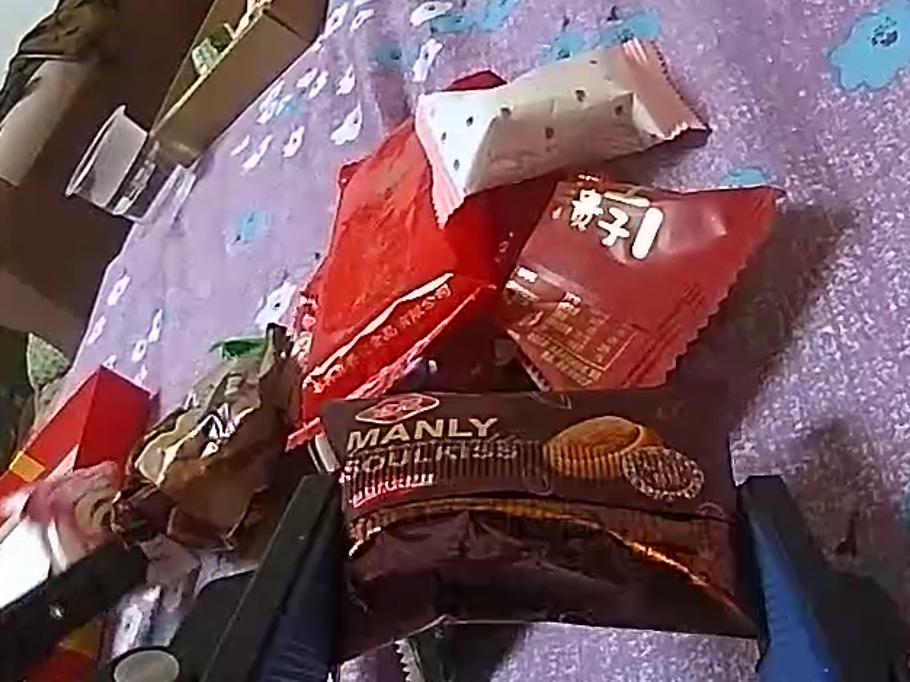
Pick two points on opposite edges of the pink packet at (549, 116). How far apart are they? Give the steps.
Actual size: about 6.2 cm
Edge pixels: (428, 158), (668, 76)
Size in the image = sqrt((668 - 428)^2 + (158 - 76)^2) = 254 px
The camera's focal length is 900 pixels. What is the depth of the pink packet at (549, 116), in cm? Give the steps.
Distance from the camera = focal length * actual size / size in the image = 900 * 6.2 / 254 = 22.0 cm
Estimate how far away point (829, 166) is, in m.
0.166
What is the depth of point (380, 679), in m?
0.173
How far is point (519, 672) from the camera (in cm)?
15.6
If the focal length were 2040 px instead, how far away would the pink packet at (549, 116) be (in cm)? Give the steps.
Distance from the camera = focal length * actual size / size in the image = 2040 * 6.2 / 254 = 49.8 cm
